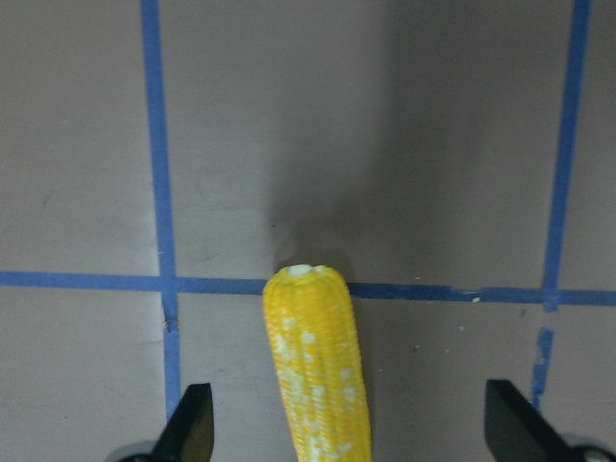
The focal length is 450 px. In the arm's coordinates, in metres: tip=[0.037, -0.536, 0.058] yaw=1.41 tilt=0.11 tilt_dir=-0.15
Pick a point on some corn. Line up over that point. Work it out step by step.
Corn: pixel (306, 300)
Spot straight below the gripper: (334, 317)
Error right in the image ≈ -0.015 m
Error up in the image ≈ 0.009 m
Image right, in the arm's axes = (cos(yaw), sin(yaw)) = (cos(1.41), sin(1.41)) = (0.160, 0.987)
Image up, in the arm's axes = (-sin(yaw), cos(yaw)) = (-0.987, 0.160)
Move = error right * image right + error up * image up = -0.015 * (0.160, 0.987) + 0.009 * (-0.987, 0.160) = (-0.011, -0.013) m
Goal = tip + move = (0.037, -0.536) + (-0.011, -0.013) = (0.026, -0.549) m
Distance to move = sqrt((-0.011)^2 + (-0.013)^2) = 0.017 m
Lined up already (within 0.02 m)? 0.017 < 0.02, so yes
